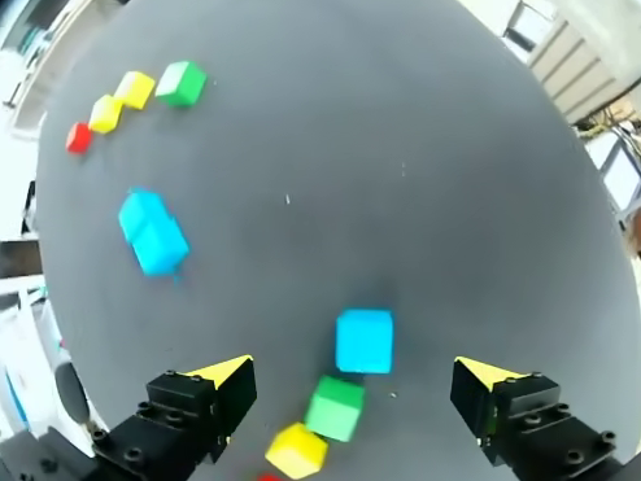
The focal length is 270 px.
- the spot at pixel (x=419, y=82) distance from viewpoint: 16cm
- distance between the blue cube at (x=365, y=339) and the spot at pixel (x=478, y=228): 10cm
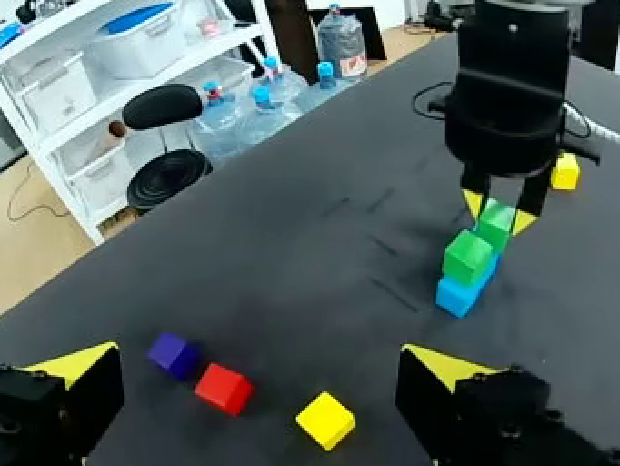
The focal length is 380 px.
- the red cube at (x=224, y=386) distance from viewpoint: 27cm
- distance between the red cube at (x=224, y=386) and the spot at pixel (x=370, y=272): 17cm
